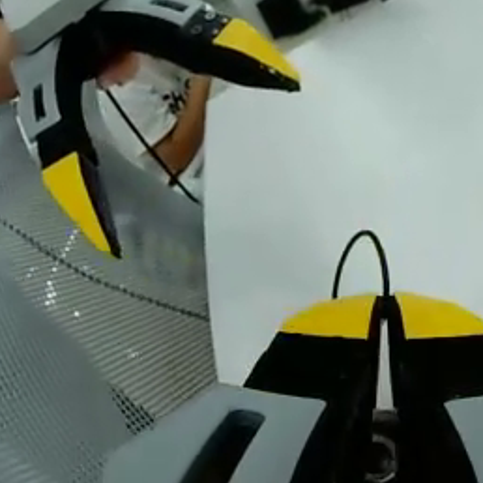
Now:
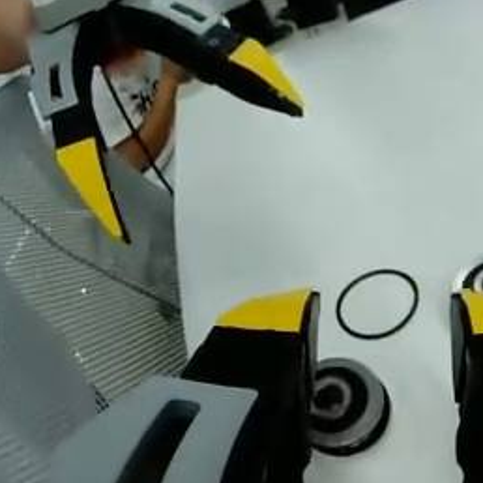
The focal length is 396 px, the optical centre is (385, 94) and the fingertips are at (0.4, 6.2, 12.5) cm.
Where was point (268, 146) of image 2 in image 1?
[300, 140]
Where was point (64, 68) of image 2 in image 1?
[47, 86]
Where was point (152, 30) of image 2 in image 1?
[139, 30]
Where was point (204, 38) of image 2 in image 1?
[187, 27]
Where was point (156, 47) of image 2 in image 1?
[143, 47]
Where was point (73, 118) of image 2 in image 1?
[57, 137]
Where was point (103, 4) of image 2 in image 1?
[82, 14]
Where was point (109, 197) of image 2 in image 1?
[95, 214]
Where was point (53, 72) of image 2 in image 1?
[37, 92]
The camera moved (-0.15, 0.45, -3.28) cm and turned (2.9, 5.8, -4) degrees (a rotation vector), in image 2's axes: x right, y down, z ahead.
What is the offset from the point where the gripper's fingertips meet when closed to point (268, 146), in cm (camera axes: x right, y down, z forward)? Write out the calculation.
Match in image 1: (300, 140)
Lens distortion: too large to triangulate
Depth by eye ≈ 35.9 cm
Right of the camera ≈ -11.0 cm
Down from the camera ≈ 4.9 cm
From the fingertips = (right, down, depth) - fingertips = (-11.0, 4.9, 35.9) - (0.4, 6.2, 12.5) = (-11.4, -1.3, 23.4) cm
Would closing now pinch that exact spot? no
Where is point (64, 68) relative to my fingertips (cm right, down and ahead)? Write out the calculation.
Match in image 1: (47, 86)
Lens distortion: too large to triangulate
Depth by eye ≈ 15.1 cm
Right of the camera ≈ -16.2 cm
Down from the camera ≈ -1.3 cm
From the fingertips = (right, down, depth) - fingertips = (-16.2, -1.3, 15.1) - (0.4, 6.2, 12.5) = (-16.6, -7.5, 2.6) cm
Would closing now pinch that exact spot? no
